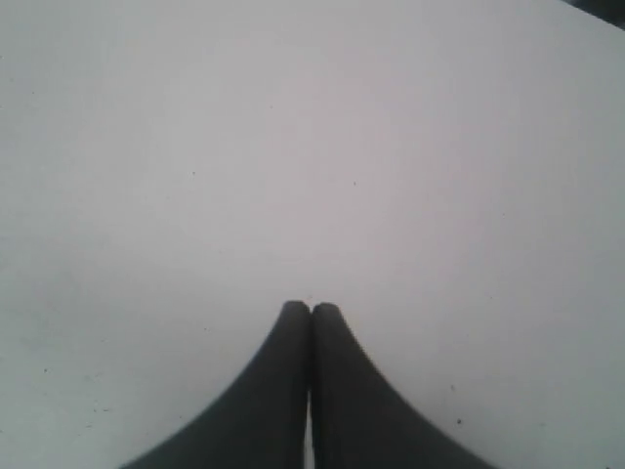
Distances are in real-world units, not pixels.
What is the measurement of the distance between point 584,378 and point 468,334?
0.272 ft

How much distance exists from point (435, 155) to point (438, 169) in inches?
0.40

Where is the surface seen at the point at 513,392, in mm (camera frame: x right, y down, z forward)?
(125, 110, 301)

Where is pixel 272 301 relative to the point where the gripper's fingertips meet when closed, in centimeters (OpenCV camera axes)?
(-2.2, 2.0, 16.6)

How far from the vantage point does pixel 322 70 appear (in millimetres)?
338

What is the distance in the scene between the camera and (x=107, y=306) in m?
0.27

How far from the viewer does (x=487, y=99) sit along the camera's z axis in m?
0.36

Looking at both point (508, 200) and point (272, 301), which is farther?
point (508, 200)

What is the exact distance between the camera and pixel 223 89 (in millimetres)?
319

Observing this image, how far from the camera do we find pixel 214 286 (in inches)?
11.10

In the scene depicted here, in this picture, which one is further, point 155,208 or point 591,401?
point 591,401

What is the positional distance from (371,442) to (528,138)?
342 millimetres

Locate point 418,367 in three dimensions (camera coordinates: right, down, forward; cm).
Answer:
(6.5, 9.3, 29.3)

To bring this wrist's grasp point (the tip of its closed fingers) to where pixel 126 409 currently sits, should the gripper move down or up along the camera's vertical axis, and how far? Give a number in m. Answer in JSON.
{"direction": "down", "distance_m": 0.071}

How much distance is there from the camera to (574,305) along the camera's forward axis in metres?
0.33

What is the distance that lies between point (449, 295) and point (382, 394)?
0.25 m

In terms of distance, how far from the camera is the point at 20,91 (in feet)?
0.95

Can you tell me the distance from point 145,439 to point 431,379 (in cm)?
16.4

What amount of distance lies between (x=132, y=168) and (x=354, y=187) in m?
0.14

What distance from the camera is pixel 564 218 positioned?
345mm

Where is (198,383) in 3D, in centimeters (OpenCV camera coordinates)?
(-6.2, 9.3, 26.6)

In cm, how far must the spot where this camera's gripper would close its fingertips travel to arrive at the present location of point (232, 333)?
16.7

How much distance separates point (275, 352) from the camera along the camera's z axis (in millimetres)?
91

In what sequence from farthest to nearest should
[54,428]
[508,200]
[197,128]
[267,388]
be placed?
[508,200] > [197,128] > [54,428] > [267,388]

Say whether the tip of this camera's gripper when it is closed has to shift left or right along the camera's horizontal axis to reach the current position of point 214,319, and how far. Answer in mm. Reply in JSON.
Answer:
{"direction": "left", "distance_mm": 55}

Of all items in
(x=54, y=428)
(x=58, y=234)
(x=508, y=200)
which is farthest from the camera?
(x=508, y=200)
